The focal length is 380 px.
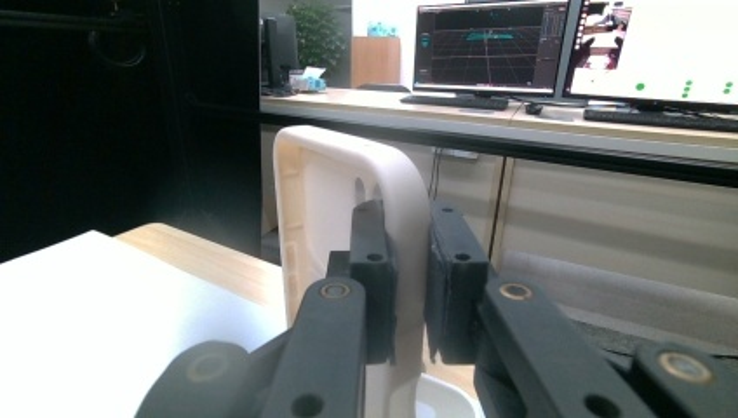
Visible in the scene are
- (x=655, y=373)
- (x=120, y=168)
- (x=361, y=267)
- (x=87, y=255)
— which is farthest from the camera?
(x=120, y=168)

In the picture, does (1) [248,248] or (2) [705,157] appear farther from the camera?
(1) [248,248]

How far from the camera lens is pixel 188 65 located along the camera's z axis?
1398 mm

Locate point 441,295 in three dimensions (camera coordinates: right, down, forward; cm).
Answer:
(1.6, 1.9, 8.1)

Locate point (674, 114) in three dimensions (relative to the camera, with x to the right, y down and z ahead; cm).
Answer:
(103.5, -31.8, 127.0)

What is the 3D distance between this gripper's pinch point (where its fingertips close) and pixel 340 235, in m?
0.071

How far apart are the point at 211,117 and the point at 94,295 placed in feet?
3.603

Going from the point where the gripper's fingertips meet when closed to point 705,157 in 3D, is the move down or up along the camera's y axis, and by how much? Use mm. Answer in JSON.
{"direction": "up", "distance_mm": 117}

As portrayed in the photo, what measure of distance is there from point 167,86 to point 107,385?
1337mm

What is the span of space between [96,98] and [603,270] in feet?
6.244

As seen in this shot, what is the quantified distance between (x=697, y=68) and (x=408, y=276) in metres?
1.600

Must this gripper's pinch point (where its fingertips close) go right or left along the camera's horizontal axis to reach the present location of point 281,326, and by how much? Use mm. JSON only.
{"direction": "left", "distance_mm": 104}

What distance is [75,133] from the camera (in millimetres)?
1312

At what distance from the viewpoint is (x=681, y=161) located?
0.793 m

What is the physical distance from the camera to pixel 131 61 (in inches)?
54.98

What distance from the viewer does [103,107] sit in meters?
1.371

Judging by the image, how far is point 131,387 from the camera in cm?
33.6

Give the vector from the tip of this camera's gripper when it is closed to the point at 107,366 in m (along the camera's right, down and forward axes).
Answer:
(-0.259, 0.145, 0.246)

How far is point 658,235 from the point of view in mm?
1182

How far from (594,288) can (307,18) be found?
156.63 inches

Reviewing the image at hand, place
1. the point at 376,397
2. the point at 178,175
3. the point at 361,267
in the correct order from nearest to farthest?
the point at 361,267 < the point at 376,397 < the point at 178,175

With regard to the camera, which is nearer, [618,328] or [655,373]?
[655,373]

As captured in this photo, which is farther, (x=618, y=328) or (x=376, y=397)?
(x=618, y=328)

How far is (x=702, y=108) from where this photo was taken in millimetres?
1239

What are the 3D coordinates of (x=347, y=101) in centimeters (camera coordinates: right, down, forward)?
(-9.0, -44.8, 159.8)

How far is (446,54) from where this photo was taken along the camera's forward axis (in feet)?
5.314

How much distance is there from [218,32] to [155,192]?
73.3 cm
